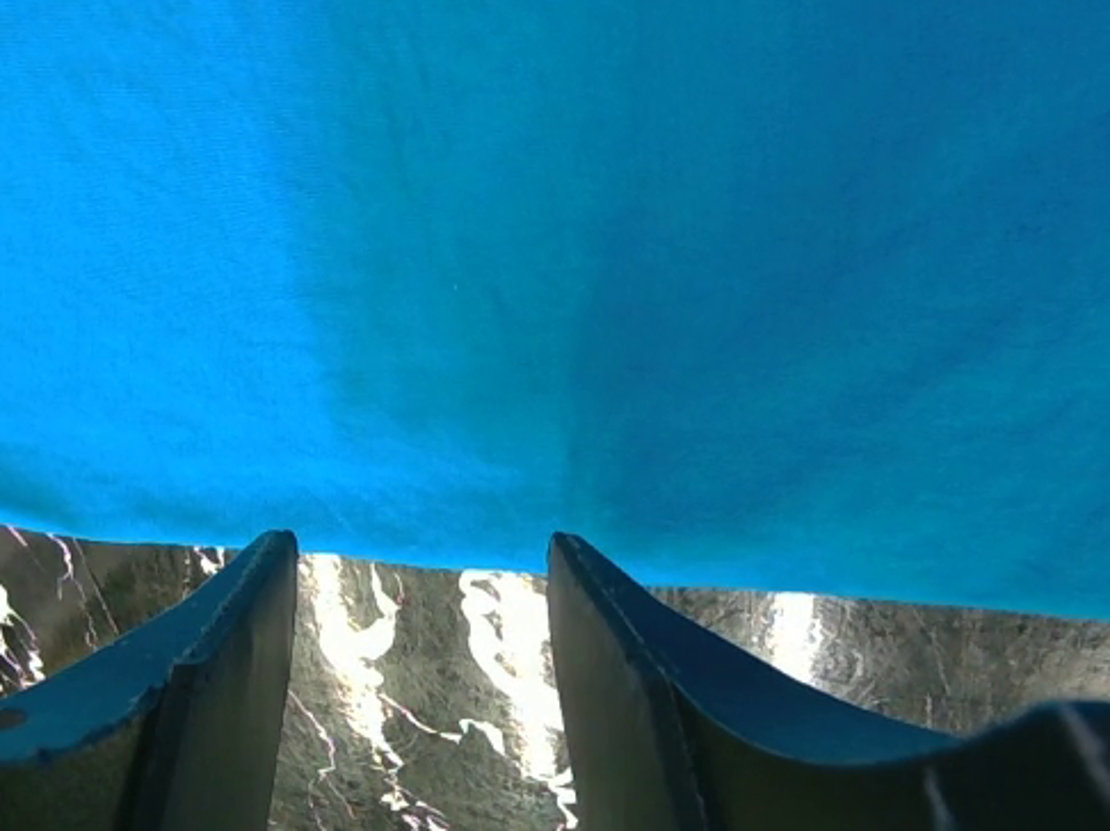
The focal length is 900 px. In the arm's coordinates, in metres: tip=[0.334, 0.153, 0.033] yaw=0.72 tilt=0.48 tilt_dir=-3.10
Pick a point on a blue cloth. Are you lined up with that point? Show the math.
Blue cloth: at (690, 222)
Spot straight below the gripper: (464, 481)
Error right in the image ≈ 0.033 m
Error up in the image ≈ 0.055 m
Image right, in the arm's axes = (cos(yaw), sin(yaw)) = (cos(0.72), sin(0.72)) = (0.752, 0.659)
Image up, in the arm's axes = (-sin(yaw), cos(yaw)) = (-0.659, 0.752)
Move = error right × image right + error up × image up = 0.033 × (0.752, 0.659) + 0.055 × (-0.659, 0.752) = (-0.011, 0.063) m
New position = tip + move = (0.334, 0.153) + (-0.011, 0.063) = (0.323, 0.216) m
Distance to move = √((-0.011)² + 0.063²) = 0.064 m
Lined up (within 0.02 m)? 0.064 ≥ 0.02, so no
